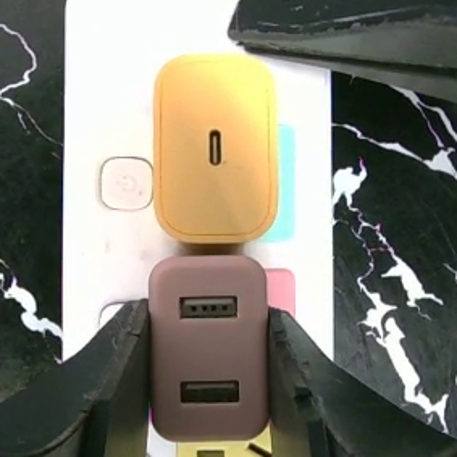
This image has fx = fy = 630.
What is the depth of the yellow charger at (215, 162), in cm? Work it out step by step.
Actual size ≈ 4.2 cm
Opposite edges: (215, 54), (215, 243)
Size in pixels = 243 - 54 = 189 px
Depth = focal length * actual size / size in pixels = 630 * 4.2 / 189 = 14.0 cm
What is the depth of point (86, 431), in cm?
7.6
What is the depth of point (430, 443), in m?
0.073
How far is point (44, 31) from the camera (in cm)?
21.1
